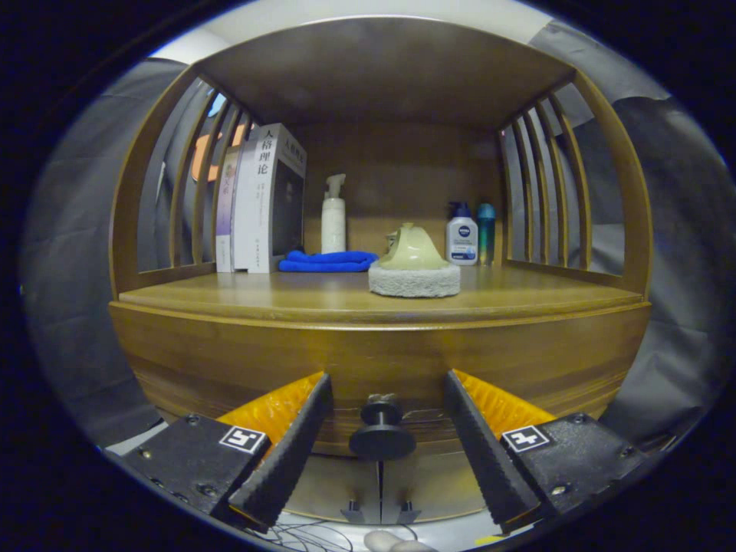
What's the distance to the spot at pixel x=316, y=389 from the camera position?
~4.7 in.
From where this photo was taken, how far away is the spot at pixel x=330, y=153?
~18.2 in.
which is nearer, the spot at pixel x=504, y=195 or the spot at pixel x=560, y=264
The spot at pixel x=560, y=264.
